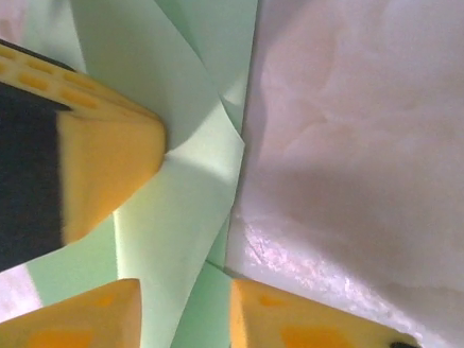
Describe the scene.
Overlapping pale green sheets, which look like folded paper, lie on a pinkish-white, uneven surface. A yellow and black object is at the left, and two yellow gripper fingers show along the bottom edge. Sunlight and soft shadows fall across the scene.
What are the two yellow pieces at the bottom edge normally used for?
Gripping and holding objects
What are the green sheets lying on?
The green sheets are lying on a pinkish-white surface.
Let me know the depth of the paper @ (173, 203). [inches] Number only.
5.1
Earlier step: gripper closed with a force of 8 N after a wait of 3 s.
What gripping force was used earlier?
8 N
